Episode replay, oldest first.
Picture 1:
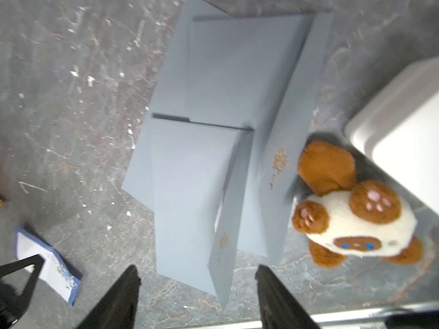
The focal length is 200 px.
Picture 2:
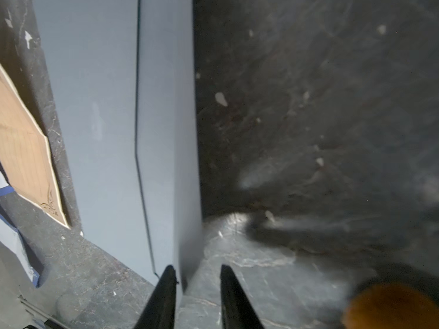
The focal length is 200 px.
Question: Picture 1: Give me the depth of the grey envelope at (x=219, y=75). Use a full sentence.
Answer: The grey envelope at (x=219, y=75) has a depth from the camera of 182mm.

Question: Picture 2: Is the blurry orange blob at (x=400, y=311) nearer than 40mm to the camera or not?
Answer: No.

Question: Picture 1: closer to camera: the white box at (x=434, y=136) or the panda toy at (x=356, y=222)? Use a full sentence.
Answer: For the white box at (x=434, y=136) versus the panda toy at (x=356, y=222), closer to the camera is the white box.

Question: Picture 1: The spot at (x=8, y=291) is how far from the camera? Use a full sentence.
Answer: Along the camera's viewing axis, the spot at (x=8, y=291) is 213mm out.

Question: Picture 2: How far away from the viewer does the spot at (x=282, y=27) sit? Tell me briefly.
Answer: The spot at (x=282, y=27) sits 67mm from the camera.

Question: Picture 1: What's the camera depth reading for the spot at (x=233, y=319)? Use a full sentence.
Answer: The spot at (x=233, y=319) has a depth from the camera of 289mm.

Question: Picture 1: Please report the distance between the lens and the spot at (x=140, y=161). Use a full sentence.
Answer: The spot at (x=140, y=161) has a depth from the camera of 238mm.

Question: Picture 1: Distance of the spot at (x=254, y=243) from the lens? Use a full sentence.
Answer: The z-distance from the camera to the spot at (x=254, y=243) is 237mm.

